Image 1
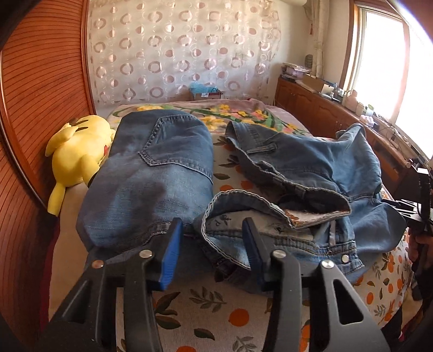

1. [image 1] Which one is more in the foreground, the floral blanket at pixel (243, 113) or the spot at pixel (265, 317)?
The spot at pixel (265, 317)
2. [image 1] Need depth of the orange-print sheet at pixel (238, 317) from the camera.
About 5in
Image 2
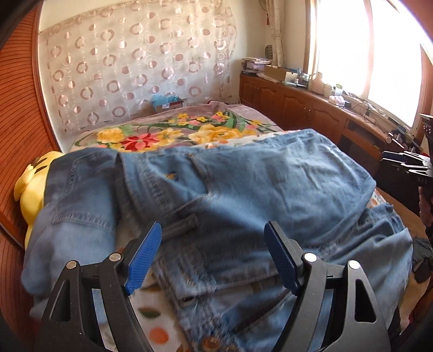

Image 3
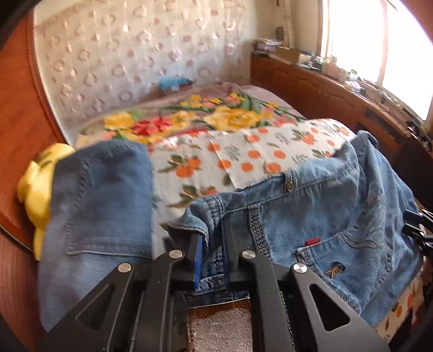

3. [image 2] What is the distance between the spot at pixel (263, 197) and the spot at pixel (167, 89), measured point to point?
About 74in
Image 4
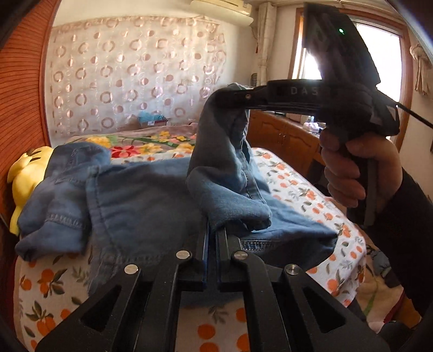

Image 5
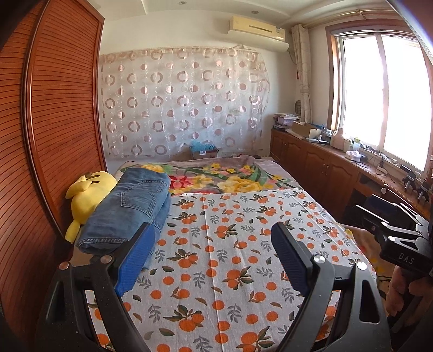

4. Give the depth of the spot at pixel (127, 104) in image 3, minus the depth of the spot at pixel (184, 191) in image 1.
53in
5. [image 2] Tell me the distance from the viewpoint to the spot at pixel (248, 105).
About 76in
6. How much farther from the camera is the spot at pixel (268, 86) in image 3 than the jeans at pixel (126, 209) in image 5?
53in
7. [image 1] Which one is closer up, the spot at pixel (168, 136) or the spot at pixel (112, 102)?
The spot at pixel (168, 136)
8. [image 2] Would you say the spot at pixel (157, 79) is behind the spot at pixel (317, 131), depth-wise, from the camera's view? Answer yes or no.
Yes
